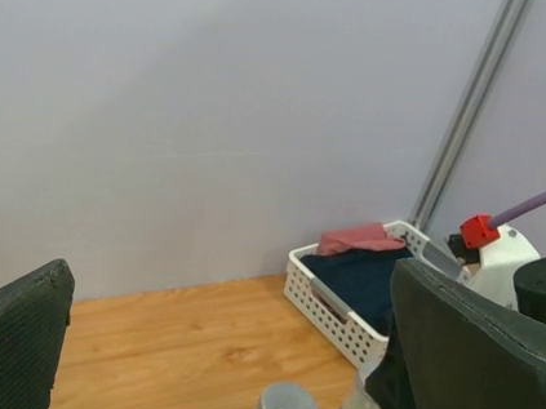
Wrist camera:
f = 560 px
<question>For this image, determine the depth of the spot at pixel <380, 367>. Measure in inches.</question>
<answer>18.3</answer>
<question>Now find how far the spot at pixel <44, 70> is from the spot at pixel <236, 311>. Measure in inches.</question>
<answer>17.9</answer>
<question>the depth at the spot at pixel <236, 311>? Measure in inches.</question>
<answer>33.9</answer>
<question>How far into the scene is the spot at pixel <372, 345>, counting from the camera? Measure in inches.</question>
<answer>30.6</answer>
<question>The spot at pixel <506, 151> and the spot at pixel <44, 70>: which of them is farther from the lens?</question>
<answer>spot at pixel <506, 151></answer>
